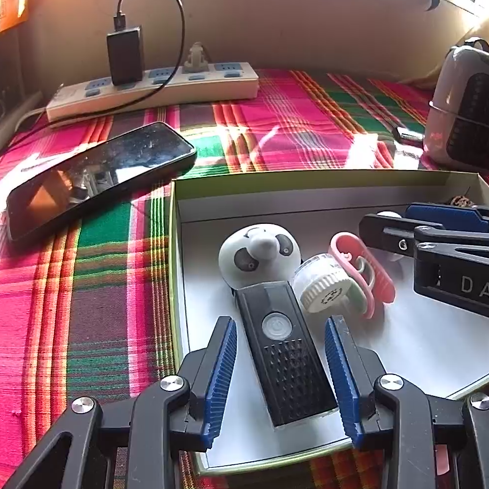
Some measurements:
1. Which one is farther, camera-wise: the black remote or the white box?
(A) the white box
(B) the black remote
(A) the white box
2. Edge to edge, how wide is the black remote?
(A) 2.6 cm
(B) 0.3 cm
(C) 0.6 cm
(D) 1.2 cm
(A) 2.6 cm
